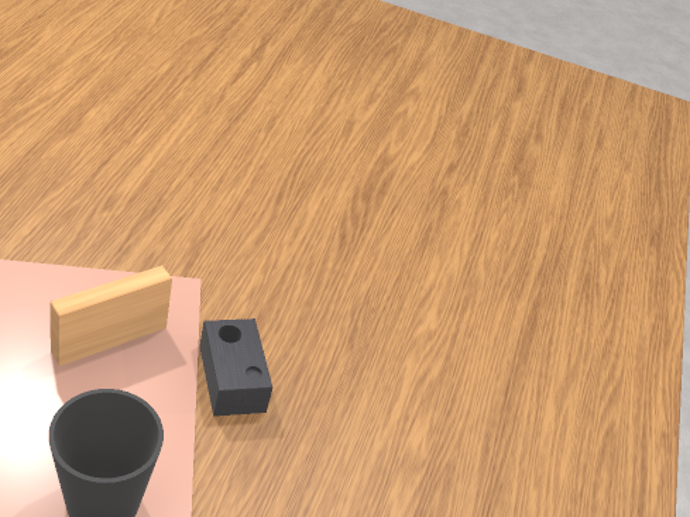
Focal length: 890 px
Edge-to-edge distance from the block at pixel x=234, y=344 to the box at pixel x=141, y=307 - 3.0cm
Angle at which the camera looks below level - 41 degrees
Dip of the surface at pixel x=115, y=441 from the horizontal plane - 82 degrees
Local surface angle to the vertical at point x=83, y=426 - 8 degrees
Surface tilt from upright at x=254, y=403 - 0 degrees
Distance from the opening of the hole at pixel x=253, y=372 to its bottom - 0.4cm
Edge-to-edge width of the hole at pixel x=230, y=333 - 1.8cm
